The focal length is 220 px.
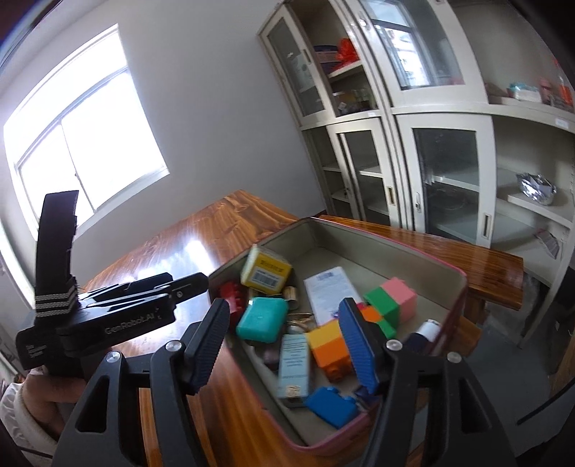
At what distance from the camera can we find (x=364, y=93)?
3.182 ft

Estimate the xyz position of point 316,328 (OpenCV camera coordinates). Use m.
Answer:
(0.033, 0.080, 0.203)

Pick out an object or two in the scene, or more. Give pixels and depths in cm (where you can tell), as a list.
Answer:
- teal case [261,320]: 20.6 cm
- pale blue carton [295,363]: 16.7 cm
- window [83,137]
- orange block [331,345]: 16.4 cm
- pink tin box [456,309]: 11.9 cm

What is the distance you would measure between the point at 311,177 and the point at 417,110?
1.088 meters

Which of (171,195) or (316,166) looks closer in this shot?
(171,195)

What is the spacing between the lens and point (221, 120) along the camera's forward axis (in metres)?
1.277

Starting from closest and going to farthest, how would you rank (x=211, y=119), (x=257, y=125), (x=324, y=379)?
(x=324, y=379), (x=211, y=119), (x=257, y=125)

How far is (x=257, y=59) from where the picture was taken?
118.0cm

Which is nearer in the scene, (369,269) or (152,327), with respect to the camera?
(152,327)

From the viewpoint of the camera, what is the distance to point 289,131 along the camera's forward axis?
146.4cm

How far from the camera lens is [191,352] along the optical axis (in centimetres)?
7.3

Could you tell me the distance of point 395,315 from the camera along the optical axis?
171 millimetres

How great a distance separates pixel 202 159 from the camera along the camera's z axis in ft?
4.353

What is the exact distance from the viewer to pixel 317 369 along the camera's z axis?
6.92 inches

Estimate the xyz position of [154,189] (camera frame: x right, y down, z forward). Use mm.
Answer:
(-860, -378, 1272)

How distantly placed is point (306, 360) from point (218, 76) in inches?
65.29

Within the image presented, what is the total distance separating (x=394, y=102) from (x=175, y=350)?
3.299 ft

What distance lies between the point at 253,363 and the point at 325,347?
89mm
